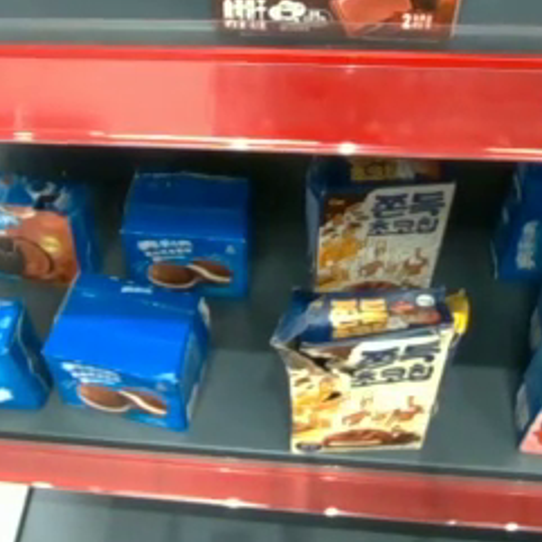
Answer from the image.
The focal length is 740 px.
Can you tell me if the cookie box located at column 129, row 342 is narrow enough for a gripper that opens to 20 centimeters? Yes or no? yes
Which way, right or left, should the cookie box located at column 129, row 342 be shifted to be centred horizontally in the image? right
